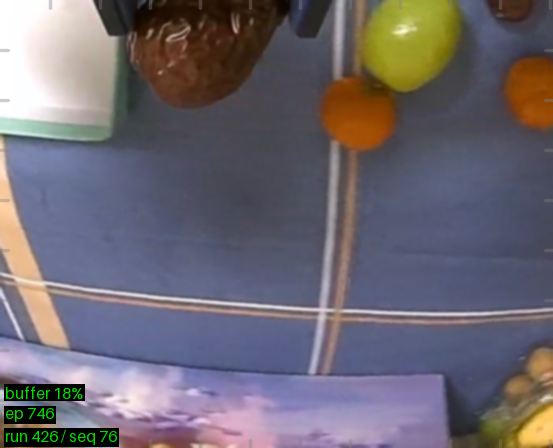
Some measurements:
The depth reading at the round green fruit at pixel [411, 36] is 7.2 in.
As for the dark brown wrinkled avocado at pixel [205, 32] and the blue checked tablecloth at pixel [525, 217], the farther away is the blue checked tablecloth.
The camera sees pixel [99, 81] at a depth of 9.0 in.
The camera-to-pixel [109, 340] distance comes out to 13.5 in.
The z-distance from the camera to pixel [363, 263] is 11.2 in.
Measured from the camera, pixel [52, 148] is 9.8 in away.
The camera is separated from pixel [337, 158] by 9.7 in.
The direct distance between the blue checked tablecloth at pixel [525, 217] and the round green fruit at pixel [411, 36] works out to 5.6 in.
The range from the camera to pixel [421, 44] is 7.2 in.
